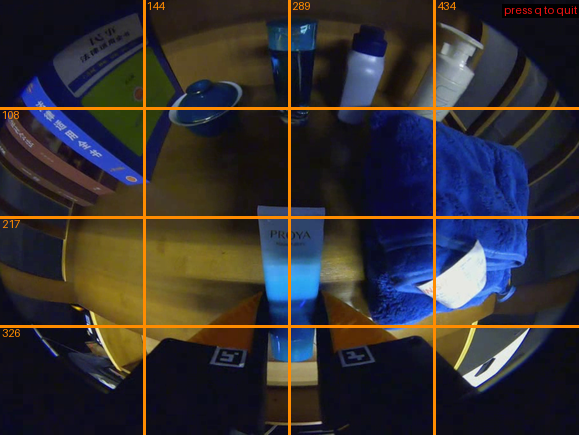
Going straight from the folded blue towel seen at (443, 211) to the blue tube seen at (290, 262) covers 9.5 cm.
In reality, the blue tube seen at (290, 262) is 3.1 cm wide.
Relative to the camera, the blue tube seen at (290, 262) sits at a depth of 11.1 cm.
